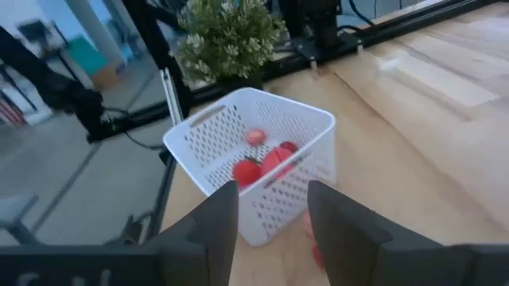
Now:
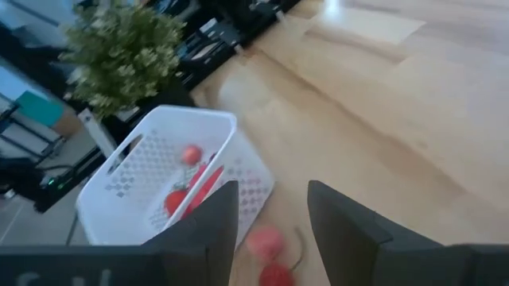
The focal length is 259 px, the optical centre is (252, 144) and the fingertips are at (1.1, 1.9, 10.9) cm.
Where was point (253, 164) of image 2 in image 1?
[326, 161]
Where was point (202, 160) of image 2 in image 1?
[264, 145]
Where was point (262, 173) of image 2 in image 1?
[331, 169]
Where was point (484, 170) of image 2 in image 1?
out of view
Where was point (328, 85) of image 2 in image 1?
[397, 119]
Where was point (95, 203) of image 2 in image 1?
[174, 146]
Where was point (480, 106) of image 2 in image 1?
out of view
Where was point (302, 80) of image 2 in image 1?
[372, 109]
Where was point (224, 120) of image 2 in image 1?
[325, 116]
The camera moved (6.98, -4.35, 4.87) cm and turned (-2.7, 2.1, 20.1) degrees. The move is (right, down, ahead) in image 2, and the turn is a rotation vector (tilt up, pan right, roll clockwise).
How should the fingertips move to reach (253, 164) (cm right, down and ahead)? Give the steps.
Match in image 1: (326, 161)
Lens distortion: small
Corrected for the turn = (326, 161) rotated by (2.7, -2.1, -20.1) degrees = (315, 124)
Shift in x = 315 - 253 = 62 px
Pixels from centre = 315 - 252 = 63 px
Depth = (focal length * move right - pixels from centre * move ahead) / shift = (259 * 6.98 - 63 * 4.87) / 62 = (1807.82 - 306.81) / 62 = 1501.01 / 62 = 24.2 cm
Right of the camera = (x - centre x) * depth / focal length = (253 - 252) * 24.2 / 259 = 0.1 cm
Down from the camera = (y - centre y) * depth / focal length = (164 - 144) * 24.2 / 259 = 1.9 cm
From the fingertips = (right, down, depth) - fingertips = (0.1, 1.9, 24.2) - (1.1, 1.9, 10.9) = (-1.0, 0.0, 13.3) cm
If I closed now, would that point be between the fingertips? no
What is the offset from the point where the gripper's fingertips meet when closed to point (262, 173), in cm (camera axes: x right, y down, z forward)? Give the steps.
Match in image 1: (331, 169)
Lens distortion: small
Corrected for the turn = (331, 169) rotated by (2.7, -2.1, -20.1) degrees = (322, 130)
Shift in x = 322 - 262 = 60 px
Pixels from centre = 322 - 252 = 70 px
Depth = (focal length * move right - pixels from centre * move ahead) / shift = (259 * 6.98 - 70 * 4.87) / 60 = (1807.82 - 340.9) / 60 = 1466.92 / 60 = 24.4 cm
Right of the camera = (x - centre x) * depth / focal length = (262 - 252) * 24.4 / 259 = 0.9 cm
Down from the camera = (y - centre y) * depth / focal length = (173 - 144) * 24.4 / 259 = 2.7 cm
From the fingertips = (right, down, depth) - fingertips = (0.9, 2.7, 24.4) - (1.1, 1.9, 10.9) = (-0.2, 0.8, 13.5) cm
If I closed now, would that point be between the fingertips? no
